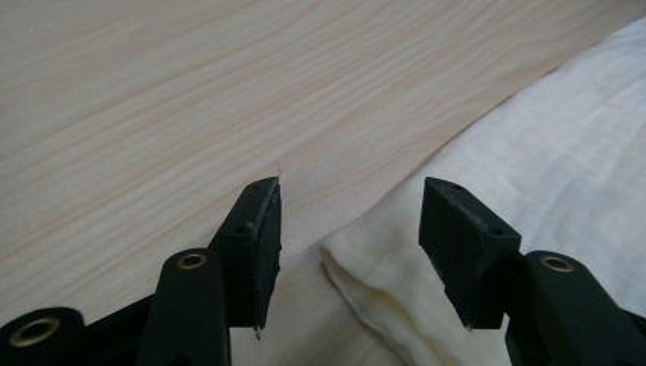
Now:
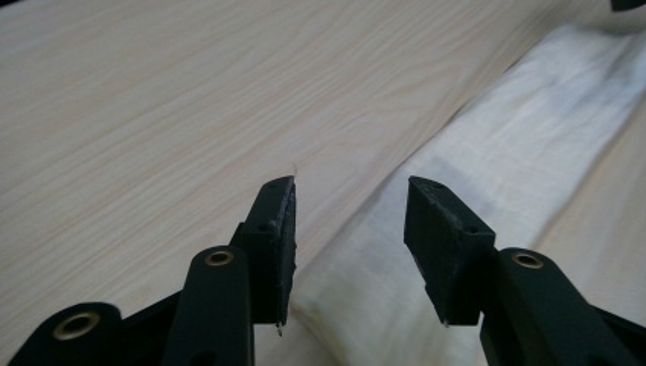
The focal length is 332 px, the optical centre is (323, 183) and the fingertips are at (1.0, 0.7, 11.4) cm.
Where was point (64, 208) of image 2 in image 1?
[68, 192]
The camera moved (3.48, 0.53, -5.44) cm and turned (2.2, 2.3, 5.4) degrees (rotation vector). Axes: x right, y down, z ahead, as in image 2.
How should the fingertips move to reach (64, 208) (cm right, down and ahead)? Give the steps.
In image 1: (68, 192)
Lens distortion: small
With the camera's turn undone = (68, 192) rotated by (-2.2, -2.3, -5.4) degrees = (48, 231)
Parallax in y = 231 - 208 = 23 px
Pixels from centre = 231 - 183 = 48 px
Depth = (focal length * move down - pixels from centre * move ahead) / parallax = (332 * 0.53 - 48 * (-5.44)) / 23 = (175.96 - (-261.12)) / 23 = 437.08 / 23 = 19.0 cm
Right of the camera ≈ -15.0 cm
Down from the camera ≈ 1.4 cm
Offset = (right, down, depth) - fingertips = (-15.0, 1.4, 19.0) - (1.0, 0.7, 11.4) = (-16.0, 0.7, 7.6) cm
Between the fingers? no
